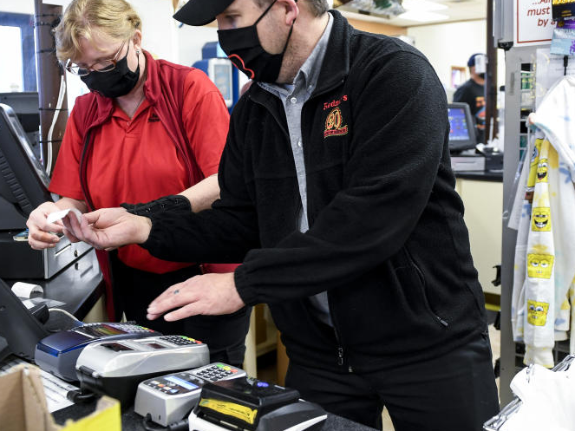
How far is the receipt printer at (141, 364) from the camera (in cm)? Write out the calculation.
Edge pixels: (76, 375), (209, 361)
True span ≈ 22.6 cm
Span in the image = √((209 − 76)² + (375 − 361)²) = 134 px
Focal length ≈ 640 px
Distance = focal length × true span / span in the image = 640 × 22.6 / 134 = 107.9 cm
